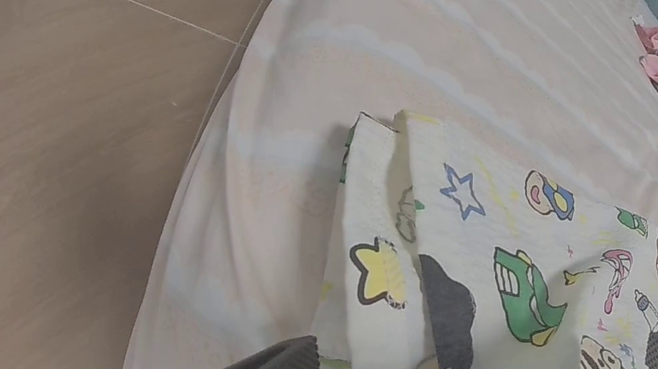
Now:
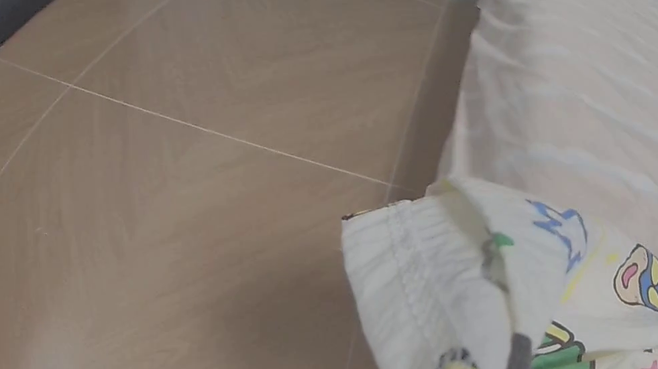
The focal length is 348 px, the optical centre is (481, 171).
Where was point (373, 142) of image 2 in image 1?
[229, 1]
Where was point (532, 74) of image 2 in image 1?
out of view
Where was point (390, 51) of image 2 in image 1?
out of view
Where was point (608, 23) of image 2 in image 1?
out of view
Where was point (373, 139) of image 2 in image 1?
out of view
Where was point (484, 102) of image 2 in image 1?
out of view
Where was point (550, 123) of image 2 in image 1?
out of view
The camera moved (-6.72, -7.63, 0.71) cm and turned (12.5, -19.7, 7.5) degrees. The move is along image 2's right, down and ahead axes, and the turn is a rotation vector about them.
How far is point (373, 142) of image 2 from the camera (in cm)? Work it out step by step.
In image 1: (229, 1)
Lens distortion: too large to triangulate
Depth by eye: about 71.6 cm
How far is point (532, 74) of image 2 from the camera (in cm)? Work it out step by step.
In image 1: out of view, so can't triangulate
Depth by eye: about 32.6 cm
